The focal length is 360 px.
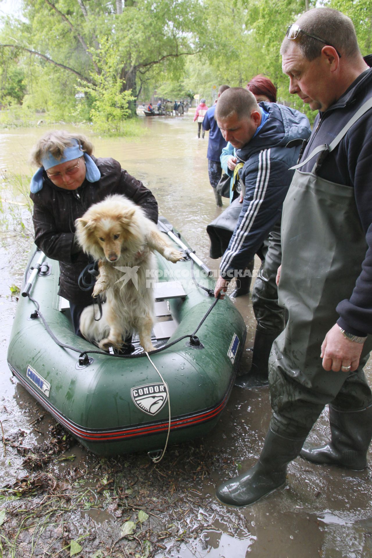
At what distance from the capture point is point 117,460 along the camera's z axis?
2.46m

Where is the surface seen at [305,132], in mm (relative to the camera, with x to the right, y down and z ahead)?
(823, -1013, 2451)

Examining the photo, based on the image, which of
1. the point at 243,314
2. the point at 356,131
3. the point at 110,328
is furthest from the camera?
the point at 243,314

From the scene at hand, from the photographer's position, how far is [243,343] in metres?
3.14

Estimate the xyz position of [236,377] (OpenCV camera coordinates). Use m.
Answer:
(0.45, 0.88, 3.17)

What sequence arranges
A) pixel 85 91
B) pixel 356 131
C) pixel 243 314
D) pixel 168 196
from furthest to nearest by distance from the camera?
pixel 85 91
pixel 168 196
pixel 243 314
pixel 356 131

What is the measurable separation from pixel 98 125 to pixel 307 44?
17571 mm

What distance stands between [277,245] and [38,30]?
26063 millimetres

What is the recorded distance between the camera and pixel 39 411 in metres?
2.94

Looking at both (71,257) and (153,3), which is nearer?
(71,257)

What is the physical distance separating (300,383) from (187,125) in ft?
93.4

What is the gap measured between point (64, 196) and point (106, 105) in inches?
668

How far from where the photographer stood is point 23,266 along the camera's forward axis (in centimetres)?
554

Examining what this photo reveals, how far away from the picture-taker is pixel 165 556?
189cm

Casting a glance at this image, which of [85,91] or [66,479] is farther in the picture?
[85,91]

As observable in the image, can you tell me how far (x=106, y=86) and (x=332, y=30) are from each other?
19.6 metres

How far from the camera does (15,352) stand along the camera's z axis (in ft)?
9.50

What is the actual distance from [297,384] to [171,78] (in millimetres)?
28206

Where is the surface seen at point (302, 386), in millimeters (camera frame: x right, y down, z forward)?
(576, 536, 1765)

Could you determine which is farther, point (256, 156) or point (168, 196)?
point (168, 196)

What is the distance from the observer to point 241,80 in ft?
80.0

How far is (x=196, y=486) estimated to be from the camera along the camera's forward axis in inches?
89.0

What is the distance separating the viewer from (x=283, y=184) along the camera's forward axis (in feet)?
7.81
